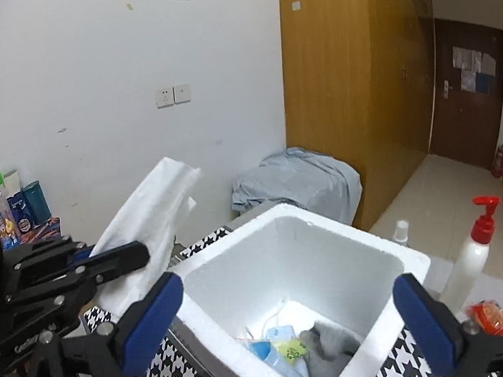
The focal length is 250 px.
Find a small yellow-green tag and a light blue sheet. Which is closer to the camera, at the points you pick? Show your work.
Small yellow-green tag: at (294, 351), depth ≈ 21.7 cm
Light blue sheet: at (299, 180), depth ≈ 127.6 cm
Compare the depths: 21.7 < 127.6
Closer: small yellow-green tag
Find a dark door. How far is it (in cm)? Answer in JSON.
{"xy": [468, 86], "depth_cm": 243.0}
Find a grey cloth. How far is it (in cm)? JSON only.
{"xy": [328, 344], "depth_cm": 23.6}
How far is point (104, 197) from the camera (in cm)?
84.7
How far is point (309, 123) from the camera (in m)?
1.463
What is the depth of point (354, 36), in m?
1.044
